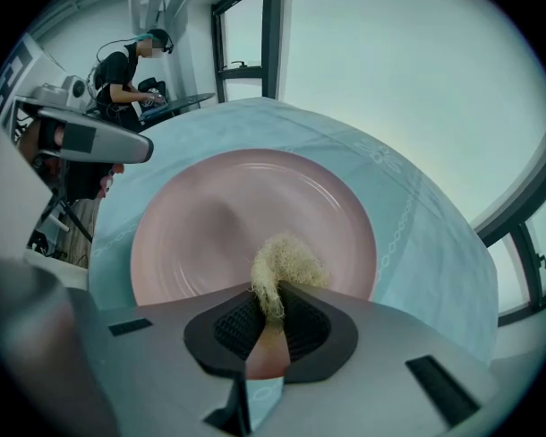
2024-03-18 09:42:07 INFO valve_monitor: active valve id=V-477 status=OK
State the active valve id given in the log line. The active valve id is V-477.
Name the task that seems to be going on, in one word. Cleaning
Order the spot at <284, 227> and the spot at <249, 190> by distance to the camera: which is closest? the spot at <284, 227>
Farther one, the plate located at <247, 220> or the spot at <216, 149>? the spot at <216, 149>
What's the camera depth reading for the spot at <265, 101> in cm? 53.5cm
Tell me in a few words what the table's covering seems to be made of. Fabric or thin plastic
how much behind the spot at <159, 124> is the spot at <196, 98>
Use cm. 49.0cm
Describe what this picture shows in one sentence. A gripper holds a pale yellow, fibrous piece of material over a pink plate on a light blue-green covered table, with someone in dark clothes in the background.
